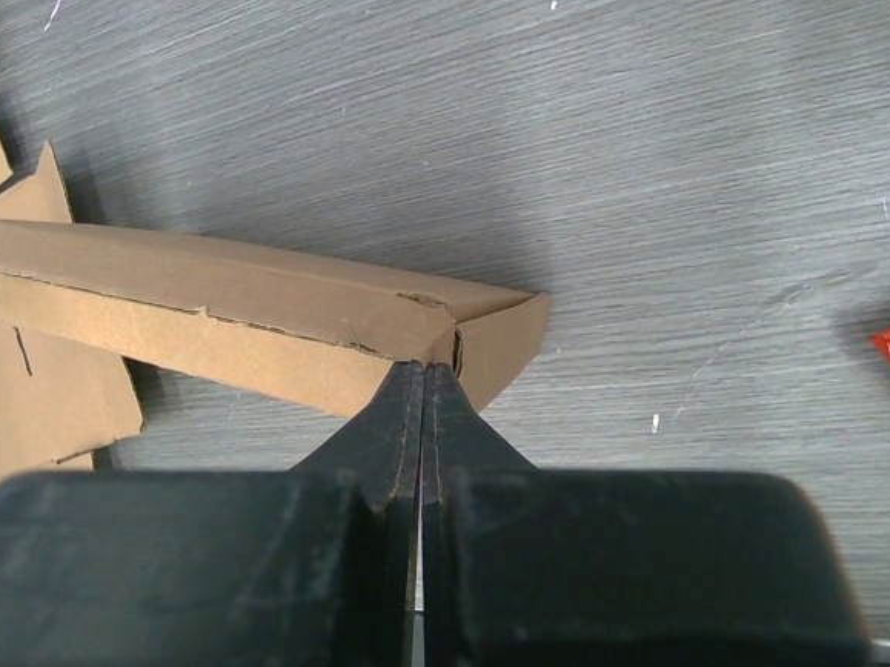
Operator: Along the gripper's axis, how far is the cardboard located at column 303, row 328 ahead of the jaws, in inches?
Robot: Something like 0.8 inches.
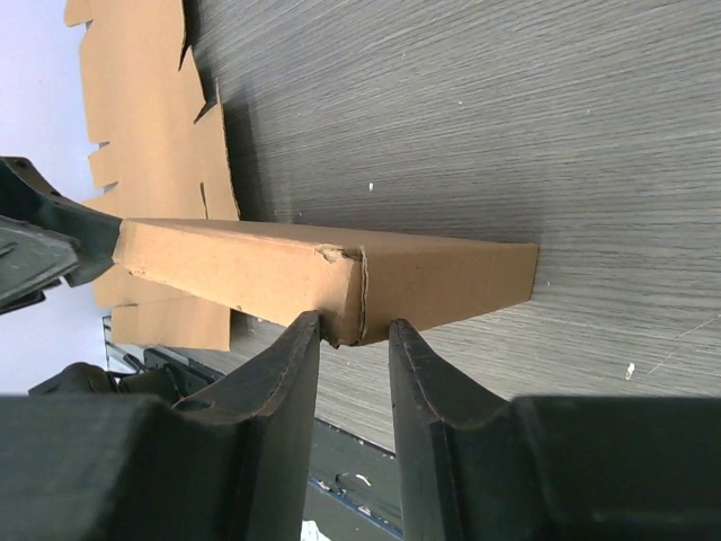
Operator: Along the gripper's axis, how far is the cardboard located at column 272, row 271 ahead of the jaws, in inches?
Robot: Something like 0.8 inches.
